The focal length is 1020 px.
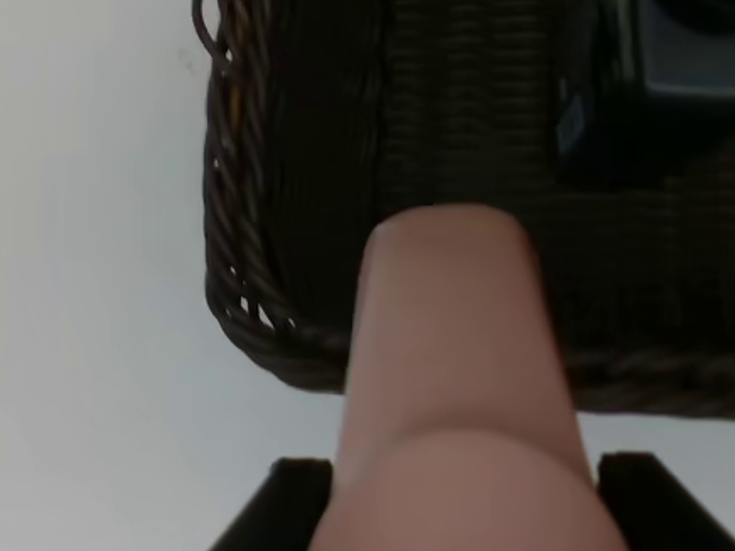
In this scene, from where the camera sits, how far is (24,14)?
36.2 cm

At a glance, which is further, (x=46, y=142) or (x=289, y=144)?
(x=46, y=142)

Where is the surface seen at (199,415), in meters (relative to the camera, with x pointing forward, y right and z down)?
(0.339, -0.054, 0.045)

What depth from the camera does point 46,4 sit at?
1.187 ft

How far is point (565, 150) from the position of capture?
1.026ft

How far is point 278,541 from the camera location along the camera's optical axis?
0.325 feet

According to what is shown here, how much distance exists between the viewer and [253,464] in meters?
0.336

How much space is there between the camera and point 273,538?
0.100 meters

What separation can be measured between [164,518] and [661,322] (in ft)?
0.561

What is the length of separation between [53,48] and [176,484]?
0.504 feet

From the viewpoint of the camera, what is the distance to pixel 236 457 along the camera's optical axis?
0.336 m

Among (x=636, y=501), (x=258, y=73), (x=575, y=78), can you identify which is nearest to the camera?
(x=636, y=501)

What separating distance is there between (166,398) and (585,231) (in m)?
0.148

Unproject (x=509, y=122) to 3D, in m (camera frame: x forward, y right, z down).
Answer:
(0.343, 0.048, -0.052)

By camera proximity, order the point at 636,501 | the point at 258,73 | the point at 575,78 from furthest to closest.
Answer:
the point at 575,78 > the point at 258,73 > the point at 636,501

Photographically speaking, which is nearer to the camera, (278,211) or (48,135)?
(278,211)

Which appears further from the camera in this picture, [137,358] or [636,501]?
[137,358]

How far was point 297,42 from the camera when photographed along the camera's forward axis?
28.8 cm

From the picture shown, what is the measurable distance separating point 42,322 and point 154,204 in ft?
0.171

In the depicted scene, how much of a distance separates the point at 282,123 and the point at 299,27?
3.2 cm

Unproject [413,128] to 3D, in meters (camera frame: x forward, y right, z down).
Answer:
(0.346, 0.016, -0.050)

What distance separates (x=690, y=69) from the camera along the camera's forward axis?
9.20 inches
